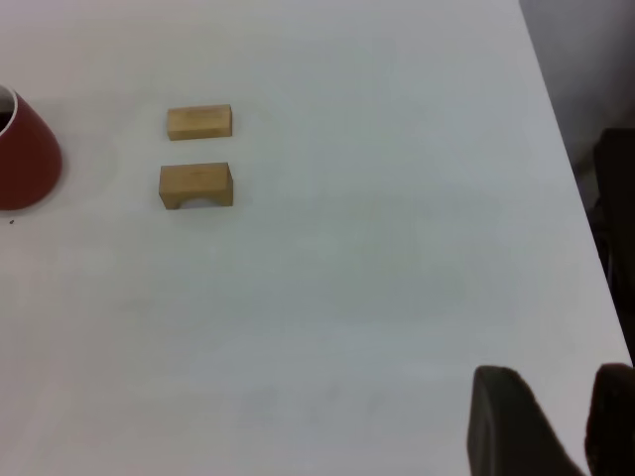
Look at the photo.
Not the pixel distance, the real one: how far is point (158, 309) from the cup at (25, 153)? 17.5 centimetres
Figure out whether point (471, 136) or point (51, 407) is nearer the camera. point (51, 407)
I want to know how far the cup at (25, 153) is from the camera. 51.6 centimetres
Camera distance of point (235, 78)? 62.0 centimetres
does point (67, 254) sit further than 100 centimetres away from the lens no
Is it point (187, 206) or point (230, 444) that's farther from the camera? point (187, 206)
